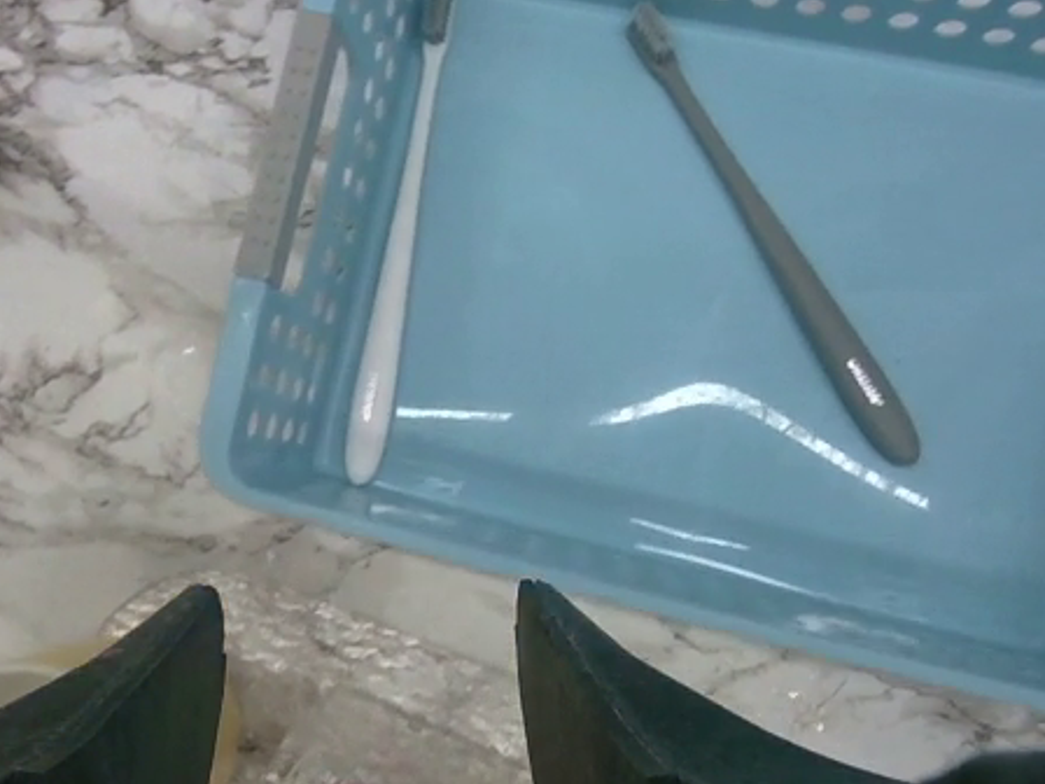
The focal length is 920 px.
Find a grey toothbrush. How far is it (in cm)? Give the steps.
Location: (850, 365)
Edges: (633, 19), (910, 462)
Apparent size = √((910 − 633)² + (462 − 19)²) = 522 px
Real size ≈ 18.1 cm
Distance from the camera = focal length × real size ÷ apparent size = 920 × 18.1 ÷ 522 = 31.9 cm
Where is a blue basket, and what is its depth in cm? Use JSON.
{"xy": [621, 428], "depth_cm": 33.0}
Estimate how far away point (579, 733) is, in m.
0.09
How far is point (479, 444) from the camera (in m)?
0.34
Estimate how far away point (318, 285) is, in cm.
30.7
